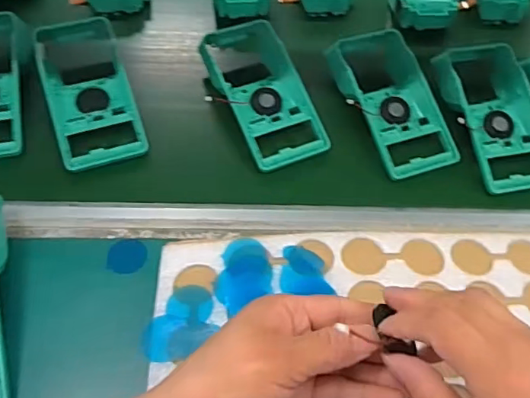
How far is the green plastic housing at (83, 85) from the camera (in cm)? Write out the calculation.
Opposite edges: (69, 21), (108, 165)
Actual size ≈ 15.7 cm
Size in pixels = √((108 − 69)² + (165 − 21)²) = 149 px
Focal length ≈ 530 px
Distance = focal length × actual size / size in pixels = 530 × 15.7 / 149 = 55.8 cm
